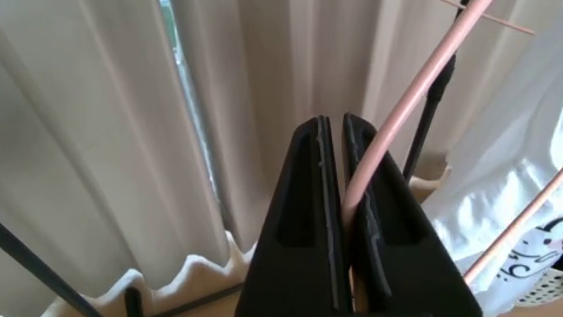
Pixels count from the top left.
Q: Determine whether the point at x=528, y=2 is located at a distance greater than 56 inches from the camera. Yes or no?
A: no
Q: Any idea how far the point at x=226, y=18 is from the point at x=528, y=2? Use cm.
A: 74.9 centimetres
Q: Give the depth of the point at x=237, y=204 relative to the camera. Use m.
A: 1.086 metres
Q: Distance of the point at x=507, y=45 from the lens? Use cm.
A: 98.2 centimetres
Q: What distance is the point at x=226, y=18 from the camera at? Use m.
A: 0.728 metres
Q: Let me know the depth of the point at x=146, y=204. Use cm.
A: 103.5 centimetres
